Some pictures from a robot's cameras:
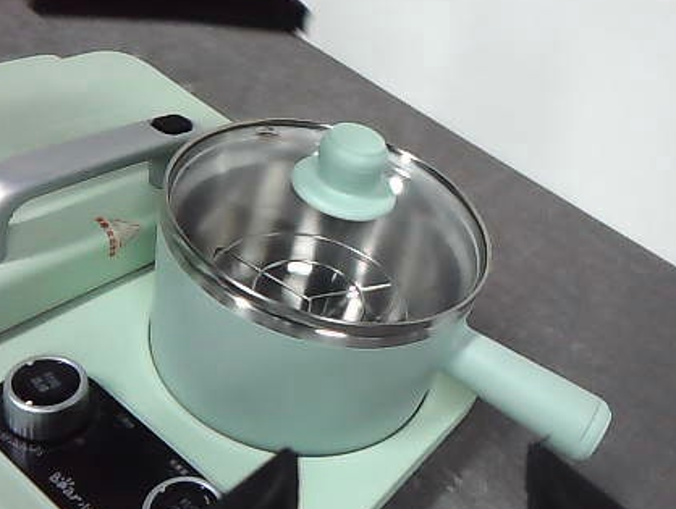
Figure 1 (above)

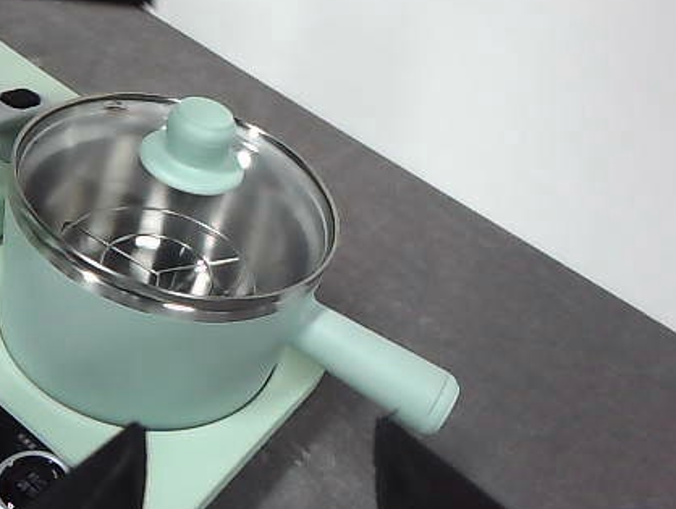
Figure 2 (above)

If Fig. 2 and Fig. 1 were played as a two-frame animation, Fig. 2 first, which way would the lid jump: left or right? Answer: Right.
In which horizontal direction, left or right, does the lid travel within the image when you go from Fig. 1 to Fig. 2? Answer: Left.
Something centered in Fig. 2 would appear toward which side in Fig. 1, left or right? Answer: Right.
